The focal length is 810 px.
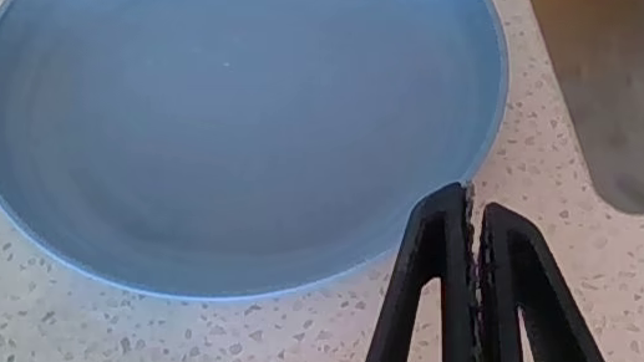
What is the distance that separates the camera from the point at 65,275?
0.290 meters

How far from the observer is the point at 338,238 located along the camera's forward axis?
28.7cm

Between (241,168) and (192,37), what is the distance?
0.220ft

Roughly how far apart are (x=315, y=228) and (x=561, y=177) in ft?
0.312

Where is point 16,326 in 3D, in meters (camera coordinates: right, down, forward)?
(-0.103, 0.050, 0.281)

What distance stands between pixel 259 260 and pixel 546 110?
0.130 m

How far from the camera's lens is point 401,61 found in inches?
12.95

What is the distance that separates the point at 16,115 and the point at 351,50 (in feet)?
0.424

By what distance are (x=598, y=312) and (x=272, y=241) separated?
4.62 inches

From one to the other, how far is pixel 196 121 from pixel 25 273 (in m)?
0.084

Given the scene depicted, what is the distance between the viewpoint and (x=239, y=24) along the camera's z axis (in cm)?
34.5

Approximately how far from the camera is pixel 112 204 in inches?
11.66

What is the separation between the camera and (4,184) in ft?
0.920

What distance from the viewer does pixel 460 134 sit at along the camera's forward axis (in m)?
0.297

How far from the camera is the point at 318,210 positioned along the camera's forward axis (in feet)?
0.971

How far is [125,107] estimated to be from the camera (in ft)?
1.062

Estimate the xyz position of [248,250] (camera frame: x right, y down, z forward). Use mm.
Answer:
(-25, 25, 287)

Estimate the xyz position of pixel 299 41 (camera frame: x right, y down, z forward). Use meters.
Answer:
(-0.008, -0.056, 0.339)
